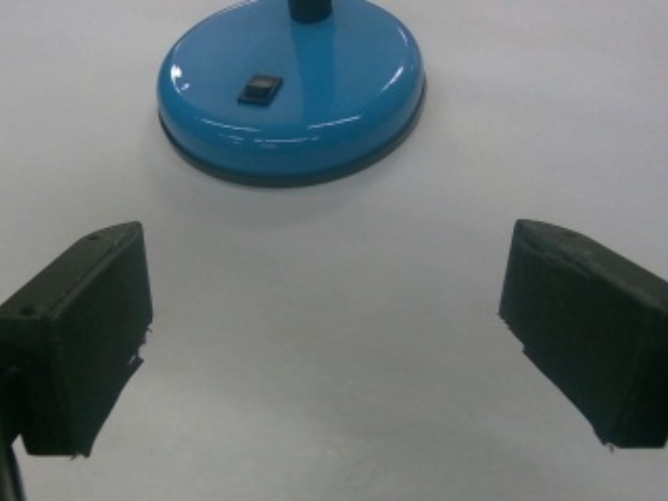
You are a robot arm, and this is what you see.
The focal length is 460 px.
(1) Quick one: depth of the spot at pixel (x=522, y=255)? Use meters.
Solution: Roughly 0.093 m
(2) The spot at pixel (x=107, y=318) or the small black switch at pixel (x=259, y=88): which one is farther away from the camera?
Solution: The small black switch at pixel (x=259, y=88)
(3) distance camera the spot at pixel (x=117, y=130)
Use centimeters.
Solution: Roughly 23.7 cm
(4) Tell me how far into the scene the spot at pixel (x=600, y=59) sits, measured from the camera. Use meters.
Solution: Roughly 0.261 m
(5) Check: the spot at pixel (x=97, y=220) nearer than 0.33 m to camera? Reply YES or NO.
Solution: YES
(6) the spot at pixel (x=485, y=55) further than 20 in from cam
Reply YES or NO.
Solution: NO
